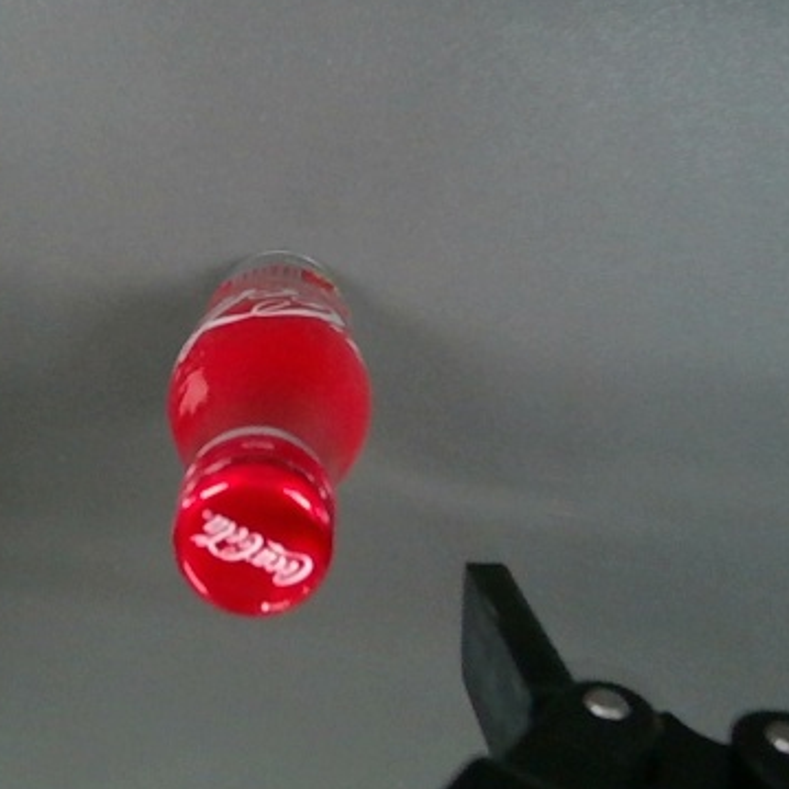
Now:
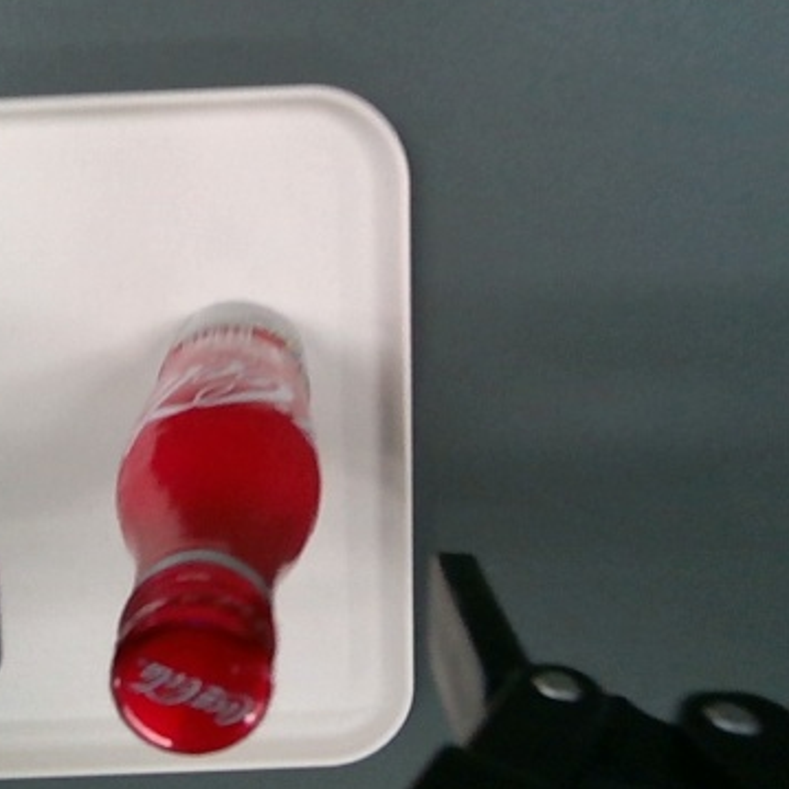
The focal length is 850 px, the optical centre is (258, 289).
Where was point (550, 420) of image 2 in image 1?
[67, 478]
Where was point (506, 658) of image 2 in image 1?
on the gripper
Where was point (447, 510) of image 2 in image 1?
out of view
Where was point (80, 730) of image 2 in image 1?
out of view
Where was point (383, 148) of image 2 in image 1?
out of view
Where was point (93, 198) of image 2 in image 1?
out of view
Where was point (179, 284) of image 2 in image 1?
out of view
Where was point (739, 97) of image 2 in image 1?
[262, 199]
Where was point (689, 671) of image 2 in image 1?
[191, 741]
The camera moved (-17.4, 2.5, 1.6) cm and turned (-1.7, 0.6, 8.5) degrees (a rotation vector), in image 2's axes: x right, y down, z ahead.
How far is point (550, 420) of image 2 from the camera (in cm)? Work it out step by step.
Match in image 1: (67, 478)
Lens distortion: small
Corrected for the turn = (67, 478) rotated by (1.7, -0.6, -8.5) degrees = (87, 479)
Disparity in x = 87 − 550 = -463 px
Pixels from centre = 87 − 258 = -171 px
Depth = (focal length × move right − pixels from centre × move ahead) / disparity = (850 × (-17.4) − (-171) × 1.6) / (-463) = (-14790 − (-273.6)) / (-463) = -14516.4 / (-463) = 31.4 cm
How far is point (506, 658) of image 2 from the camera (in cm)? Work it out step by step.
Match in image 1: it moves with the camera, so can't triangulate
Depth ≈ 10.7 cm
